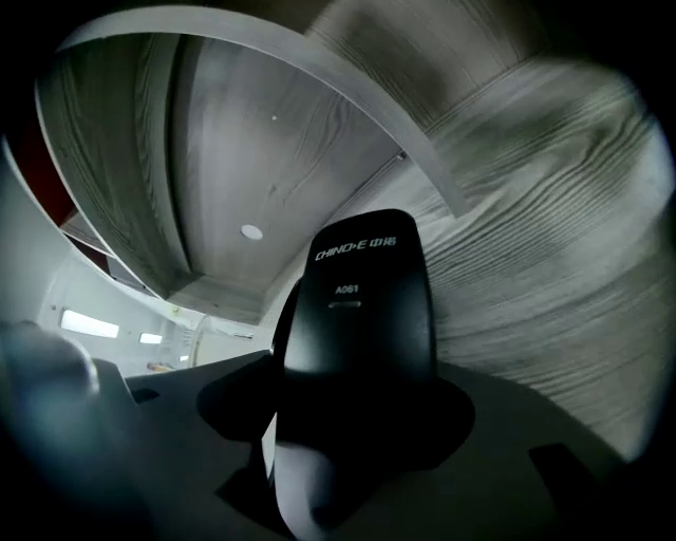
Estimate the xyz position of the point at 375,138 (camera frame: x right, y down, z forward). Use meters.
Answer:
(0.044, -0.148, 0.148)

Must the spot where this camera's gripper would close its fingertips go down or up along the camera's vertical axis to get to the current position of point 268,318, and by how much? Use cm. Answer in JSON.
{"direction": "down", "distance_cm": 7.6}

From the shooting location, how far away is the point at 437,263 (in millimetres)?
91

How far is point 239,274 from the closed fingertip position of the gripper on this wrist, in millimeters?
456

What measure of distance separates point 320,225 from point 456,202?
0.231 metres

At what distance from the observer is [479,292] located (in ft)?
0.215

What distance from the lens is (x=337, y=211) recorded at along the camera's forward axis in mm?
241

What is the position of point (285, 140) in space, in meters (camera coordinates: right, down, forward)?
(-0.060, -0.155, 0.154)

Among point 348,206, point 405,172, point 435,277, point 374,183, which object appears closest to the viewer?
point 435,277

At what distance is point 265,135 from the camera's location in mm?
147

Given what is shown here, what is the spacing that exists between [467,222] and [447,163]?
0.196 ft

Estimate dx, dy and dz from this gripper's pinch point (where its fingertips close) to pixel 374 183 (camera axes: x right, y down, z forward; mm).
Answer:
(53, -160, 73)

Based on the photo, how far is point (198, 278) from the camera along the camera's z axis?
44.5 cm

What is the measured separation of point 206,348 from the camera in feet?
2.839

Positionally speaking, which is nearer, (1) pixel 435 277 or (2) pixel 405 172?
(1) pixel 435 277

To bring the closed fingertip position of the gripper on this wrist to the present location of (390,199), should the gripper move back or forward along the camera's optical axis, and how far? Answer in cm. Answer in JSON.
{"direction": "forward", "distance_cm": 3.9}

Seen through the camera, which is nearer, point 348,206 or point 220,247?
point 348,206

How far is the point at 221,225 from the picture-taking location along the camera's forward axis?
0.929 ft

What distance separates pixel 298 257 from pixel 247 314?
332 millimetres

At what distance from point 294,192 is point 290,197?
1.0cm

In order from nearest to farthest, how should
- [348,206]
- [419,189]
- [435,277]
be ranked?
[435,277], [419,189], [348,206]

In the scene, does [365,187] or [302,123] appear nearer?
[302,123]

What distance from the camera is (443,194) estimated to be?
7.2cm

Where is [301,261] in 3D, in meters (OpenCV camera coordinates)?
(-0.069, -0.018, 0.310)

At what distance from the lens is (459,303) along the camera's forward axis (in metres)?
0.073

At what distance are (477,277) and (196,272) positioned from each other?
671 mm

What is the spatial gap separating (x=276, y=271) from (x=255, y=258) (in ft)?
0.227
